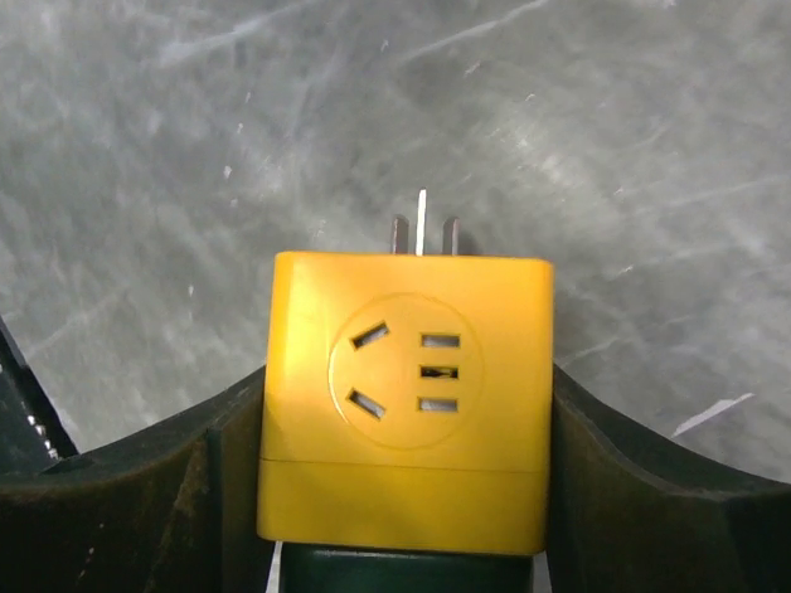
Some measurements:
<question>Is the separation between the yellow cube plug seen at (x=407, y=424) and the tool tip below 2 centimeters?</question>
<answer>No.</answer>
